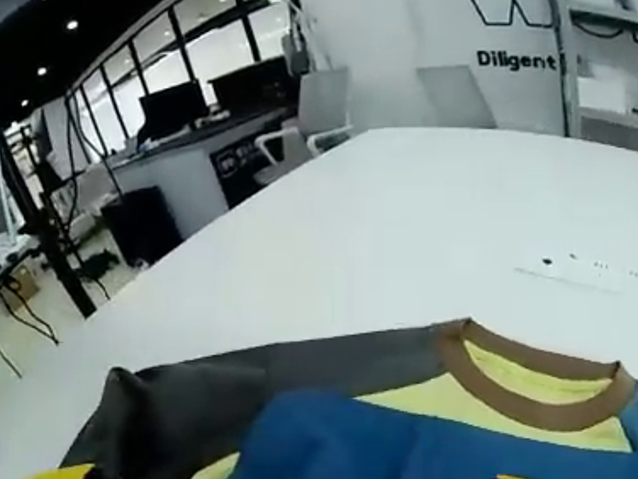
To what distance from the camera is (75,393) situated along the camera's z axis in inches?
7.25

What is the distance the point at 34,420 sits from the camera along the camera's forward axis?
0.565 ft

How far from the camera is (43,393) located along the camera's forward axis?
19.5 cm

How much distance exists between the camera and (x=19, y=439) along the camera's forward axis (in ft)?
0.524

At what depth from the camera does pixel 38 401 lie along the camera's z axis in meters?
0.188
